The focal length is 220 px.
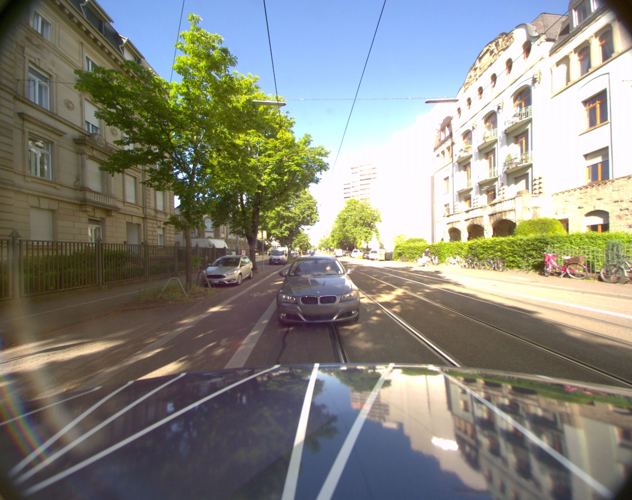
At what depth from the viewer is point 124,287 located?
10.1 m

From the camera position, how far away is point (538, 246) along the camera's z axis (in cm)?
1112

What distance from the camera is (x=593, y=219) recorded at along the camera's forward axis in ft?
45.6

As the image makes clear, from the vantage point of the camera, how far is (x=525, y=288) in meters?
9.17

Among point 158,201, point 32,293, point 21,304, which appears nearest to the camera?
point 21,304

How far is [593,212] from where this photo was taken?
45.4 ft

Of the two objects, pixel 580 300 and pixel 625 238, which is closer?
pixel 580 300

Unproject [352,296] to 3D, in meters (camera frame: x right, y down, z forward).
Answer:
(0.71, 0.89, 4.51)

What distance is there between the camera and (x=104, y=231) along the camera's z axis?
1565cm

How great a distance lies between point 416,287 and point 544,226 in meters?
9.27

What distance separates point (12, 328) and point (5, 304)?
7.22ft

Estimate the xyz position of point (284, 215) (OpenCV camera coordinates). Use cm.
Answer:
(-485, -547, 3287)

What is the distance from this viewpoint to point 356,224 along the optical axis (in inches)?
1890

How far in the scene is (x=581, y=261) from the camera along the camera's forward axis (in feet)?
30.3

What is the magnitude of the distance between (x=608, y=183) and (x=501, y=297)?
1328 centimetres

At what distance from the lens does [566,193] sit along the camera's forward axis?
15.2 meters

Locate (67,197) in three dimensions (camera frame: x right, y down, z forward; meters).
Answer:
(-14.92, -3.27, 13.27)

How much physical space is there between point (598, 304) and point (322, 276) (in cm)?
808

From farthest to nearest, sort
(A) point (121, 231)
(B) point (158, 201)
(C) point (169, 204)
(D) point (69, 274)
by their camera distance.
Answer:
1. (C) point (169, 204)
2. (B) point (158, 201)
3. (A) point (121, 231)
4. (D) point (69, 274)

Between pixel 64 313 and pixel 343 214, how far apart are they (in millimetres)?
54661

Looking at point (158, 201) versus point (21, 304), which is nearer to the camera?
point (21, 304)

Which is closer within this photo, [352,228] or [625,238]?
[625,238]

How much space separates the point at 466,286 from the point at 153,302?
12.1 meters
